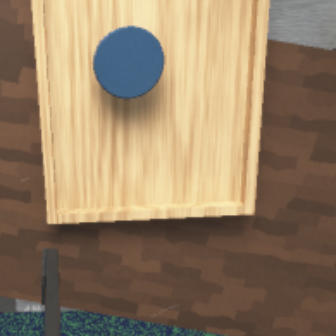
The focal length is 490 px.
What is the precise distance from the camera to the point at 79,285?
0.404m

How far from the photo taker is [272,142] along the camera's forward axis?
403mm

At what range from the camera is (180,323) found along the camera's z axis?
429mm

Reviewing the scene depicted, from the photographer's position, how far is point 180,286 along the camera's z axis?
1.379 feet

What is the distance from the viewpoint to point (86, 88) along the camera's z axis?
1.191 feet

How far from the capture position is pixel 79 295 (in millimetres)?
406

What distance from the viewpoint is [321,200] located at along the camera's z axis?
16.61 inches

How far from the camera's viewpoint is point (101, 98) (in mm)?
367
